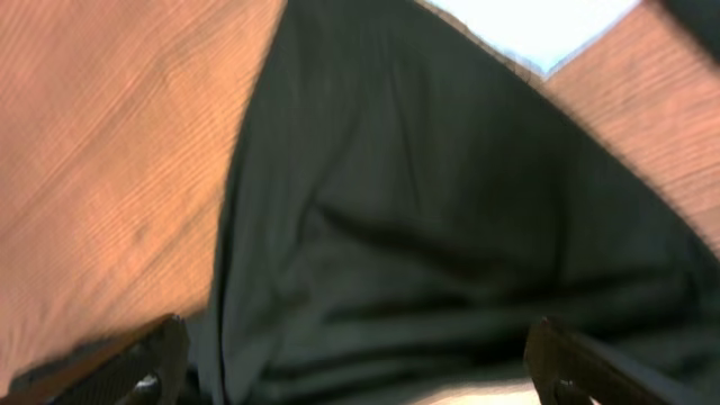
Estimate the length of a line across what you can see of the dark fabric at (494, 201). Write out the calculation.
Real size ≈ 29.9 cm
Edges: (225, 201), (663, 201)
Size in the image = 663 − 225 = 438 px
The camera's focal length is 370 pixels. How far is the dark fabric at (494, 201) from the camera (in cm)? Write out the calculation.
Depth = focal length × real size / size in the image = 370 × 29.9 / 438 = 25.3 cm
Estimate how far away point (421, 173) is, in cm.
24.9
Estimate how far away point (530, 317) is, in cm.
24.2
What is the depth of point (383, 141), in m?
0.252
